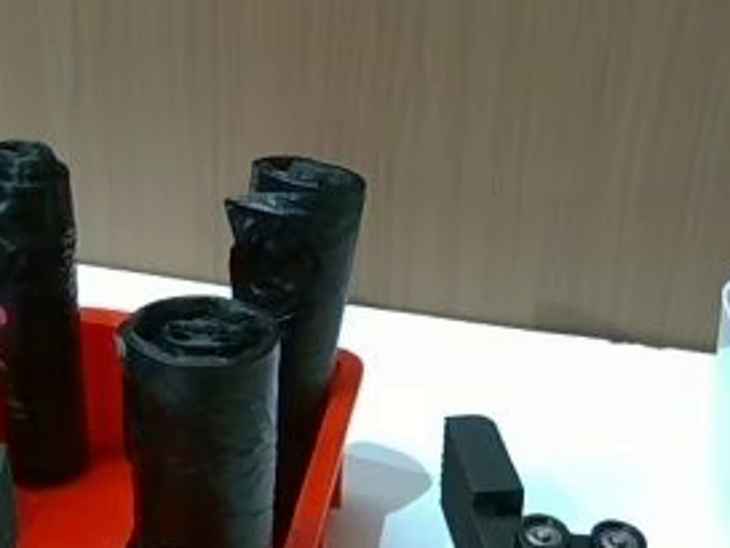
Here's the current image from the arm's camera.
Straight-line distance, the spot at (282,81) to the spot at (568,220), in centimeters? Around 18.0 centimeters.
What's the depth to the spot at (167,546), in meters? Around 0.338 meters.
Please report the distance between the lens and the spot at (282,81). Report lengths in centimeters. Around 60.7 centimeters.
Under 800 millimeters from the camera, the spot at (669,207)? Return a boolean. True
